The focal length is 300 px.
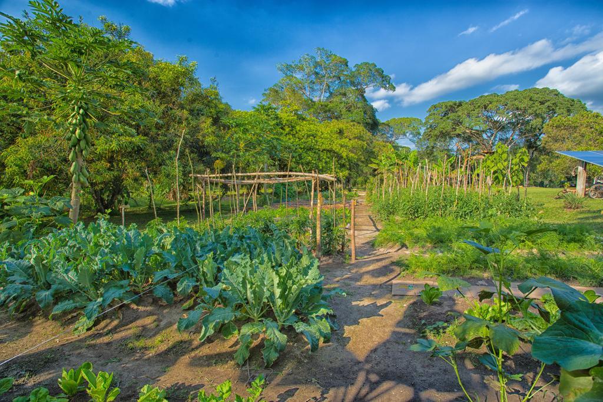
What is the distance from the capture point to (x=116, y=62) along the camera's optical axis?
410 centimetres

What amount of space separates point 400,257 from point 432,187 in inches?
348

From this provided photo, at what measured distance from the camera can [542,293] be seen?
3348 millimetres

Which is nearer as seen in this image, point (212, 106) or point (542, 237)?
point (542, 237)

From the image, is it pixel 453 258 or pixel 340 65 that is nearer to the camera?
pixel 453 258

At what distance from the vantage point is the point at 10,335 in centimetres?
282

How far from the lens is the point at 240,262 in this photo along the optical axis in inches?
112

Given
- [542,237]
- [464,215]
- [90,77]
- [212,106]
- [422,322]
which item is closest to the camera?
[422,322]

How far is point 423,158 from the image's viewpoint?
35219 mm

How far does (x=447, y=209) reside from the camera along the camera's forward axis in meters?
9.05

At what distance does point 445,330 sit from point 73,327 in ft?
11.6

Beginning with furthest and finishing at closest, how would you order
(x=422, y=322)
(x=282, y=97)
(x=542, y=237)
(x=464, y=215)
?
1. (x=282, y=97)
2. (x=464, y=215)
3. (x=542, y=237)
4. (x=422, y=322)

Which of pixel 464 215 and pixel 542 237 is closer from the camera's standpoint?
pixel 542 237

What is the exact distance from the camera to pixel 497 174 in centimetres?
1209

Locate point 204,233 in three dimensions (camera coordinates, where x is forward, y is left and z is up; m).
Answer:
(4.09, 1.35, -0.46)

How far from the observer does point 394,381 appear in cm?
212

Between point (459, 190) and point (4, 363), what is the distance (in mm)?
12700

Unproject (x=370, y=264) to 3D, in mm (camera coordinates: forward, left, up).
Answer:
(5199, -1217, -1119)

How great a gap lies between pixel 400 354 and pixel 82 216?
13.3 metres

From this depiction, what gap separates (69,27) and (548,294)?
593 cm

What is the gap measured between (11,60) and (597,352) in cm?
1150

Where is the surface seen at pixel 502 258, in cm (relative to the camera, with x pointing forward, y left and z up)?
(168, -114, -33)

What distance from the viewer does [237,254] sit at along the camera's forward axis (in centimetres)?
319
